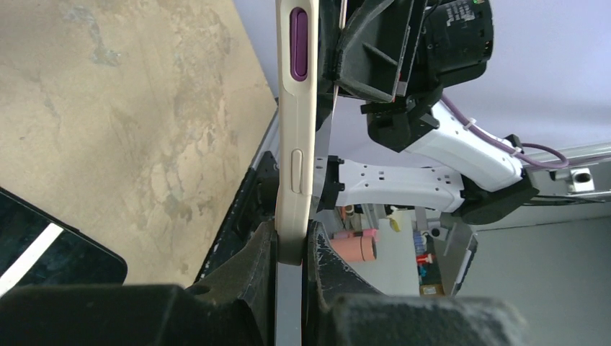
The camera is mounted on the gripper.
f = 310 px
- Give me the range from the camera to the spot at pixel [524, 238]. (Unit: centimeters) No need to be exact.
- 304 centimeters
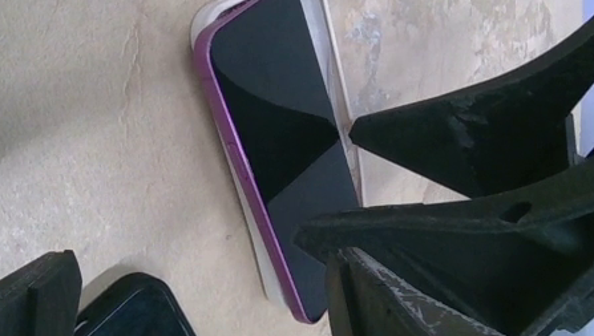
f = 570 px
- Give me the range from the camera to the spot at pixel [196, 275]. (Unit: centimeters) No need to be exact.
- 24 centimeters
